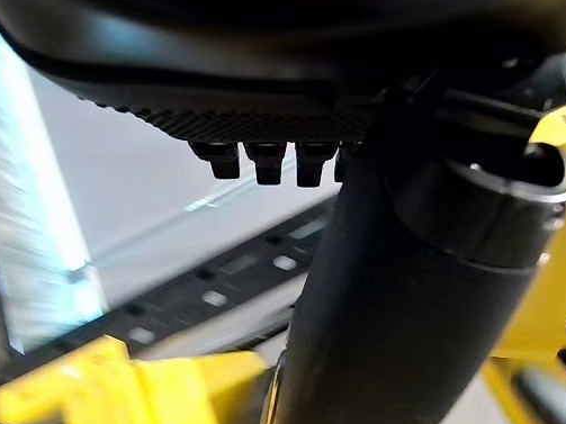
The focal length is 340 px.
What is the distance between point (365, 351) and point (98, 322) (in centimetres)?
25.9

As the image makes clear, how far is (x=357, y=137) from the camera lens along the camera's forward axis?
0.072 meters

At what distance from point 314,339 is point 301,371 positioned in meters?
0.013

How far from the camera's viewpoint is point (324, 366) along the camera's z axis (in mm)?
74

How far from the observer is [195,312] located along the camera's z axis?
27.4 centimetres

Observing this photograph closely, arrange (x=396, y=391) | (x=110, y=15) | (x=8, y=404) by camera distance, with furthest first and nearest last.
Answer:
(x=8, y=404) > (x=396, y=391) > (x=110, y=15)

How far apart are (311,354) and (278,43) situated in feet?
0.205

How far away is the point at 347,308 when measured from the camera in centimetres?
6.4

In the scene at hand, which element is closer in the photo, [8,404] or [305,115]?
[305,115]

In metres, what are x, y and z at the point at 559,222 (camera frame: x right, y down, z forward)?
(0.043, 0.002, 0.053)

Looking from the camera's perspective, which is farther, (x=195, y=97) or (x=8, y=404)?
(x=8, y=404)

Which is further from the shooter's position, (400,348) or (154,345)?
(154,345)

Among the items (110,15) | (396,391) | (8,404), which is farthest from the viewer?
(8,404)

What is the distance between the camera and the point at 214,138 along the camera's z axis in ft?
0.256

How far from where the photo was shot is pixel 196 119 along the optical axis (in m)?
0.069

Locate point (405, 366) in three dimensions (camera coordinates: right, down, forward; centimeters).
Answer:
(2.4, 3.0, 6.6)

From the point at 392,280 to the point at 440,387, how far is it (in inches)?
1.08

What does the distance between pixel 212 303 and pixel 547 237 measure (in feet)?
0.827

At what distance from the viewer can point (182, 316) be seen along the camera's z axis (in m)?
0.273

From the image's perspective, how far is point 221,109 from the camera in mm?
66

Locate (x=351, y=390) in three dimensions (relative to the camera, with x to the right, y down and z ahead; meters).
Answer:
(0.015, 0.039, 0.074)

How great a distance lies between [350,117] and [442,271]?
32 mm

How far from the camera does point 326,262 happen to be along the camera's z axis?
6.9cm
